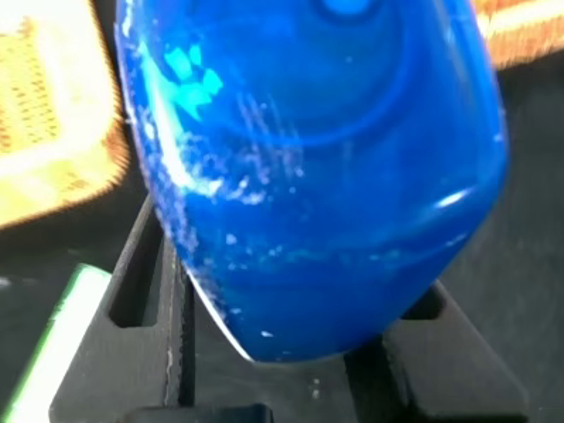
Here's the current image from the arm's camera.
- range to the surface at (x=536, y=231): 0.309 m
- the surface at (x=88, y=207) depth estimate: 0.248 m
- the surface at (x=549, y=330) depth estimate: 0.290 m
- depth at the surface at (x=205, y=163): 0.051 m
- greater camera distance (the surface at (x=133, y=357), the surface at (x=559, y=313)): the surface at (x=559, y=313)
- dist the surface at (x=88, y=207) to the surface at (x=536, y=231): 0.274 m
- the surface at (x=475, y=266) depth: 0.292 m
